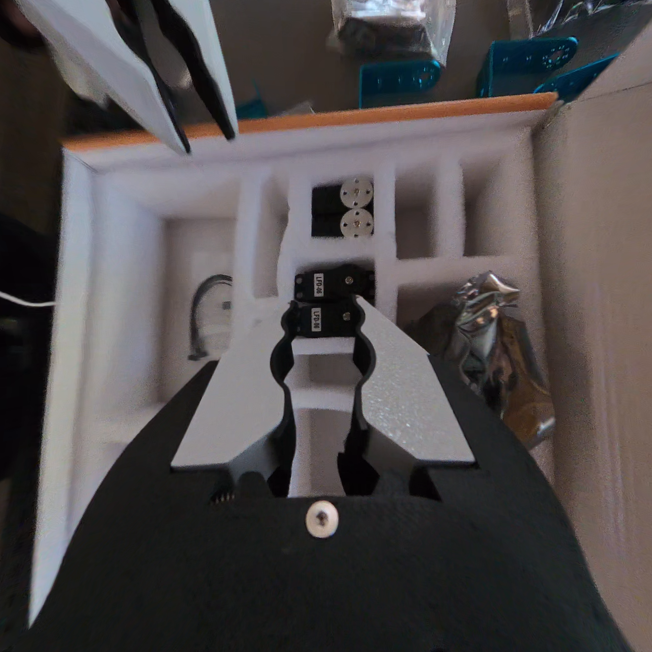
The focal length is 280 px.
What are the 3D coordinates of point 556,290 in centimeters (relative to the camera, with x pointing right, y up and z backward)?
(11.9, 1.8, -14.3)

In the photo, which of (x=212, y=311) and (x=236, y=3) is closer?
(x=212, y=311)

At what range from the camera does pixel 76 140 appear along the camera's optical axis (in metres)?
0.172

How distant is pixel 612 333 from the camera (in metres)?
0.129

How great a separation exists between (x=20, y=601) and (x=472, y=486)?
1.229 ft

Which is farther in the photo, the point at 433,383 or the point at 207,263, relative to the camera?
the point at 207,263

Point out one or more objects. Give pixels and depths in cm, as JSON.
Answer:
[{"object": "crumpled silvery bag", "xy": [485, 339], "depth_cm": 13.3}, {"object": "white foam insert", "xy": [104, 282], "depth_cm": 18.4}, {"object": "raised box lid", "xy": [603, 318], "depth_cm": 13.1}]

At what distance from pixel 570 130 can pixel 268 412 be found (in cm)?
19.7

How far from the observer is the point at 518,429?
0.121m

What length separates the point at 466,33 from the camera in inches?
9.30

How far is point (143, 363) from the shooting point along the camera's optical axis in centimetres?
21.6

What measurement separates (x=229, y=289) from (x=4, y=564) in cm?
29.2

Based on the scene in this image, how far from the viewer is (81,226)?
0.178 metres

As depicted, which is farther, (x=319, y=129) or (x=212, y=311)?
(x=212, y=311)

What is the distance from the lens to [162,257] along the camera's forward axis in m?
0.236

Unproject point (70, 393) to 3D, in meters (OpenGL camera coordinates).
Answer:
(-0.159, -0.042, -0.171)

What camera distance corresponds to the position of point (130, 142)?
16.9 cm

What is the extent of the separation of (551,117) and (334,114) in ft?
0.382
